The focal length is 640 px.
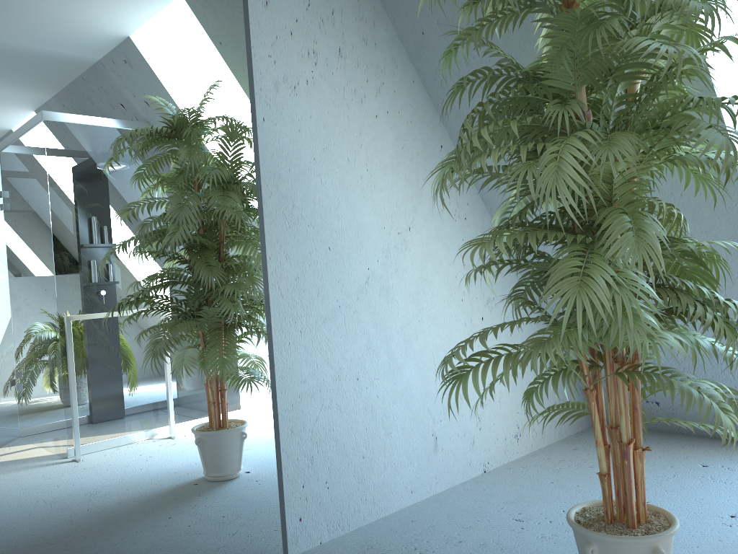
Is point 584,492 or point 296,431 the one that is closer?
point 296,431

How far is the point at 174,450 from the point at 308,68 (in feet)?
4.73

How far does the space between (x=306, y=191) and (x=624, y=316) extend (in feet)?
4.42

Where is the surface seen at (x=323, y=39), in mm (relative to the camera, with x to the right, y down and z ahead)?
(-174, -917, 2468)

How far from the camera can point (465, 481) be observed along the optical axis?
291cm

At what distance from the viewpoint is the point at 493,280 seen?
314 cm

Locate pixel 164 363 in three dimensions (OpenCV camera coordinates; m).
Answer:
(-0.63, 0.27, 1.97)

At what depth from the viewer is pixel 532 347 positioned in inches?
57.9

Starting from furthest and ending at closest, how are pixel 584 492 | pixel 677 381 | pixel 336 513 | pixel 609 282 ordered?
pixel 584 492 → pixel 336 513 → pixel 677 381 → pixel 609 282

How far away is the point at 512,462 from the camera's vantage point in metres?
3.14

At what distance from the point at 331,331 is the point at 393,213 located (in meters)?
0.59

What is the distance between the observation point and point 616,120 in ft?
5.50

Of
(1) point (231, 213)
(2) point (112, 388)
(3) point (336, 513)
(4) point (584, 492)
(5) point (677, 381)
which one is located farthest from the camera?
(4) point (584, 492)

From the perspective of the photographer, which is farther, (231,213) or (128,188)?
(231,213)

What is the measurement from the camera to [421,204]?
2.80 metres

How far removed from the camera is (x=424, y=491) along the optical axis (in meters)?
2.72

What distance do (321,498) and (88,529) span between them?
32.7 inches

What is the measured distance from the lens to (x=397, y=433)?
8.63 feet

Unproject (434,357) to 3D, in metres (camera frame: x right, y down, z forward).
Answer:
(0.29, 0.35, 2.81)

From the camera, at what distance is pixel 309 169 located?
2.38 m

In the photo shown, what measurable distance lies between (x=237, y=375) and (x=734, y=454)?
93.7 inches

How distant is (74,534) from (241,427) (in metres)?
0.58

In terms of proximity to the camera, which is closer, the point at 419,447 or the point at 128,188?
the point at 128,188
